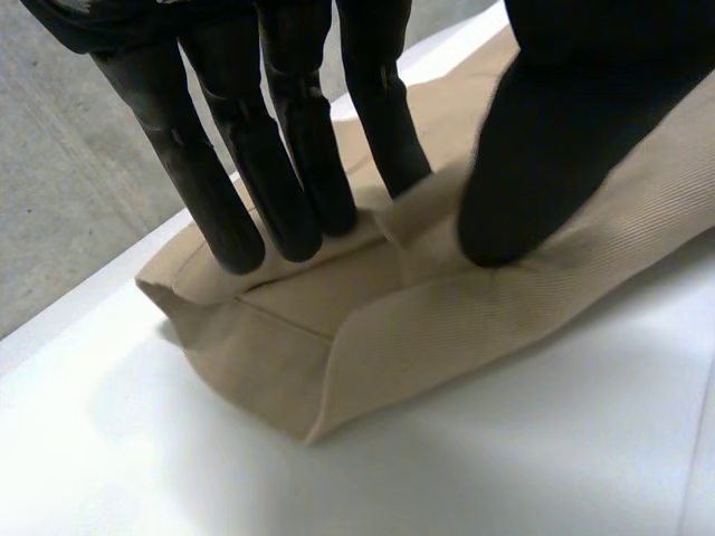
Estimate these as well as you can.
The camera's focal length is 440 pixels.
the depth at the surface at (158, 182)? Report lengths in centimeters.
53.5 cm or so.
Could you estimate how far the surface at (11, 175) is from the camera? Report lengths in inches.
Depth: 17.2 in.
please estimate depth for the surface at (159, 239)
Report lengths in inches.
That's 19.3 in.
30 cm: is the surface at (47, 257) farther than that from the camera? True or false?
true
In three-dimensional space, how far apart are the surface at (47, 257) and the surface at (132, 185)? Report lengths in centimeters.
approx 12.0 cm
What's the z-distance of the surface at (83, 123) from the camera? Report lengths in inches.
That's 18.9 in.
